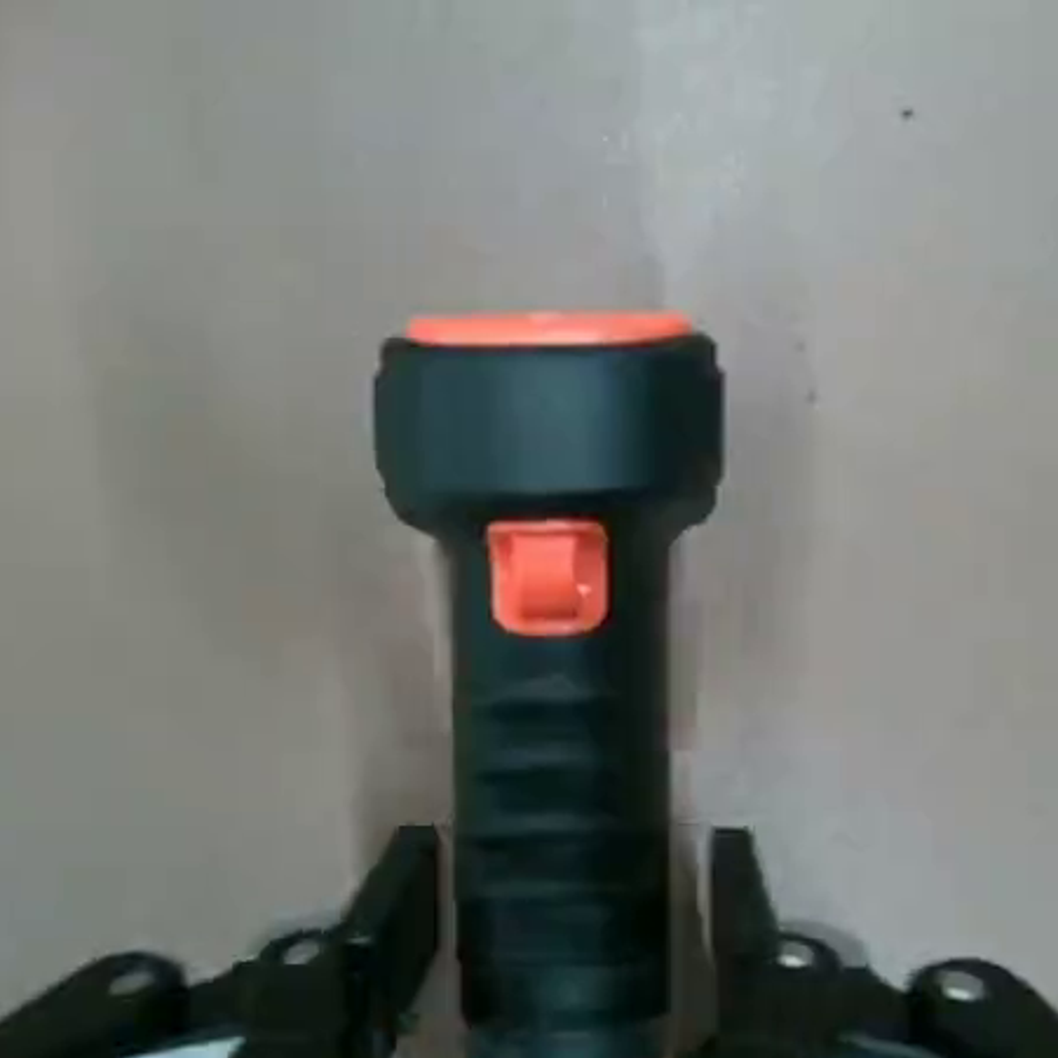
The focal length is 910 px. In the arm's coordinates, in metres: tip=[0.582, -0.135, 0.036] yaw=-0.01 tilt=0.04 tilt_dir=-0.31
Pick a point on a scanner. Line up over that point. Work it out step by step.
Scanner: at (557, 775)
Spot straight below the gripper: (577, 871)
Offset right in the picture ≈ 0.000 m
Offset up in the picture ≈ 0.029 m
Picture right, in the arm's axes = (cos(yaw), sin(yaw)) = (cos(-0.01), sin(-0.01)) = (1.000, -0.010)
Picture up, in the arm's axes = (-sin(yaw), cos(yaw)) = (0.010, 1.000)
Move = offset right · picture right + offset up · picture up = 0.000 · (1.000, -0.010) + 0.029 · (0.010, 1.000) = (0.000, 0.029) m
New position = tip + move = (0.582, -0.135) + (0.000, 0.029) = (0.582, -0.106) m
Distance to move = √(0.000² + 0.029²) = 0.029 m
Lined up before the move (within 0.02 m)? 0.029 ≥ 0.02, so no
